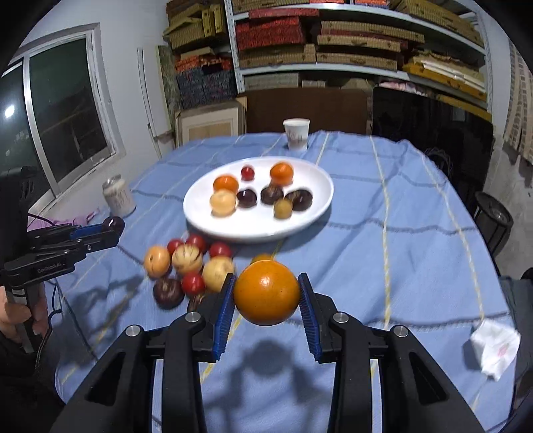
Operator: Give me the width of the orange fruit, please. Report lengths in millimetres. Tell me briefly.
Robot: Best guess: 37 mm.
